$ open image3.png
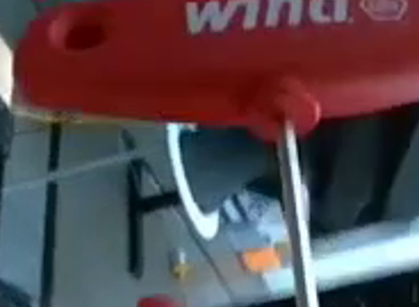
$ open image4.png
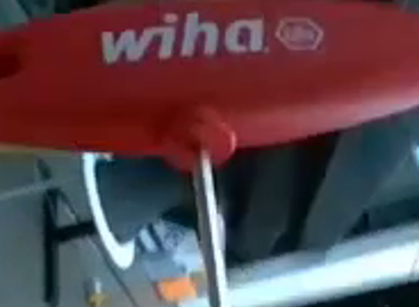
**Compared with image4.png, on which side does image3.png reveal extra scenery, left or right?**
left

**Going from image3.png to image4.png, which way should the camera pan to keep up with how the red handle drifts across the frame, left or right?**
left

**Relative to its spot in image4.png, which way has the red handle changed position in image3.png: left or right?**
right

